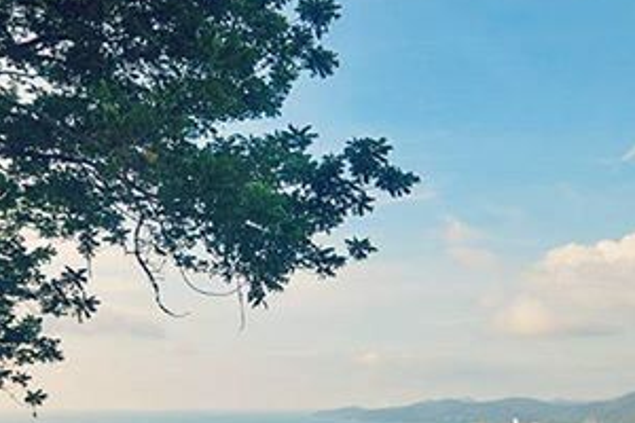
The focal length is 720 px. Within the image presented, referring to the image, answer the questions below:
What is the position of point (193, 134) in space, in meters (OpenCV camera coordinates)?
(-1.07, -0.67, 6.03)

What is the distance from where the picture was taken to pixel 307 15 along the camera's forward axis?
7774mm

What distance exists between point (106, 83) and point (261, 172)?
5.04ft

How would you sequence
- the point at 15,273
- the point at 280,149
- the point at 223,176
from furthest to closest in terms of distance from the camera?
the point at 15,273
the point at 280,149
the point at 223,176

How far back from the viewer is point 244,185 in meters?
5.81

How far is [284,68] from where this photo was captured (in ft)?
24.1

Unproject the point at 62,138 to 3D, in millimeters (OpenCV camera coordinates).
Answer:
(-2375, -682, 6466)

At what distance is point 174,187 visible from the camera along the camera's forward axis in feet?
19.1

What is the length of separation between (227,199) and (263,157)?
796 millimetres

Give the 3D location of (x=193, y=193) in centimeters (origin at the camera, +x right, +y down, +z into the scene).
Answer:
(-103, -16, 586)

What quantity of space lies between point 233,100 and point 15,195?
12.7 ft

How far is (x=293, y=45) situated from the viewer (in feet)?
24.4

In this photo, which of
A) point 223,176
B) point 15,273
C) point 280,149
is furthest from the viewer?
point 15,273

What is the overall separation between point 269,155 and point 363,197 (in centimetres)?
113

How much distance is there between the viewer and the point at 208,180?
568cm

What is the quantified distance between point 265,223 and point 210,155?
79cm

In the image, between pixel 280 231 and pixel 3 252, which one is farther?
pixel 3 252

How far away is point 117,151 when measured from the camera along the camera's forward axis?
5611mm

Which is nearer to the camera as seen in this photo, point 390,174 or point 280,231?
point 280,231

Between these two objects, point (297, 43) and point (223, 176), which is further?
point (297, 43)

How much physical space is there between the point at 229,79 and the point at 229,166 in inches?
28.2

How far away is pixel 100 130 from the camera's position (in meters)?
5.59

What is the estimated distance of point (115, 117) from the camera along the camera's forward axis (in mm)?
5289
